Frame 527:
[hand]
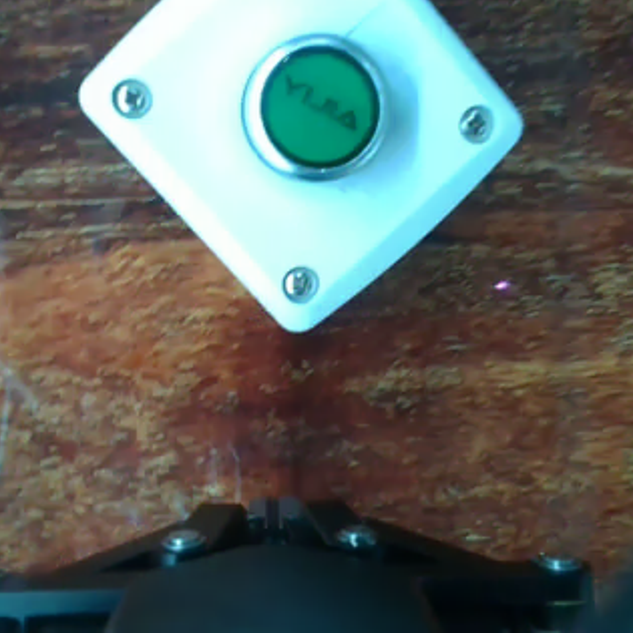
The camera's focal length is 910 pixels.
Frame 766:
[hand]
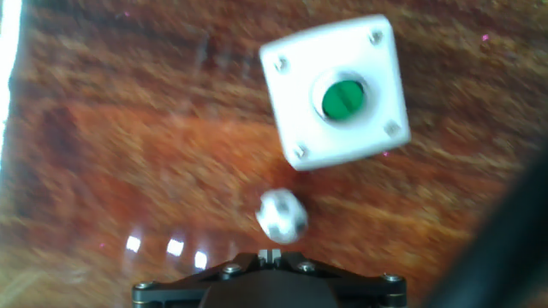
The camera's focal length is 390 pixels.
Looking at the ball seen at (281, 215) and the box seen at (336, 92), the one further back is the ball.
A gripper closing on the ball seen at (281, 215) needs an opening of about 4.3 cm.
